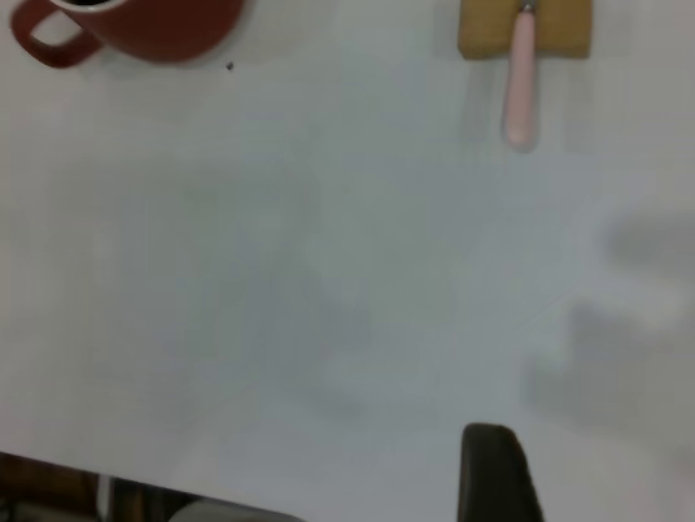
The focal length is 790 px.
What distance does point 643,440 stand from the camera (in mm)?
388

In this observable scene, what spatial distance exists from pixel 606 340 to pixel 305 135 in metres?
0.192

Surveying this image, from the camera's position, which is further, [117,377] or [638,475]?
[117,377]

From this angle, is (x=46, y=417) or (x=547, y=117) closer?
(x=547, y=117)

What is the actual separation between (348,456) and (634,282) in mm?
173

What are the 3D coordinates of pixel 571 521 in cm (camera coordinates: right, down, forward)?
(11.1, 12.9, 39.7)

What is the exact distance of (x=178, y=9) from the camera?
15.39 inches

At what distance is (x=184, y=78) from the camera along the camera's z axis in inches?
18.09

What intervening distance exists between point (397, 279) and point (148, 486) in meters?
0.202

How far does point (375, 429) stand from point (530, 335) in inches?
3.79

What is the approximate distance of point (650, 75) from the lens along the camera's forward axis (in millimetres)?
394

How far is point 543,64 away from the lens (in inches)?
16.04

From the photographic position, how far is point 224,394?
44.7 centimetres

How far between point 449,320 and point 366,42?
158 mm

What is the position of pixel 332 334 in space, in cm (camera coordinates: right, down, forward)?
(-0.8, 4.0, 43.1)

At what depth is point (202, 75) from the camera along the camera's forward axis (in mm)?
457

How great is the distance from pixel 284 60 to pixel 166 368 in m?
0.189

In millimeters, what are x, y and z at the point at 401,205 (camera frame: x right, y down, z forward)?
(29, -30, 424)

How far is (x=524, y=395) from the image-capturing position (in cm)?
40.4

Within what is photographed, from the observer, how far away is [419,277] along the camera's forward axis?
1.377ft
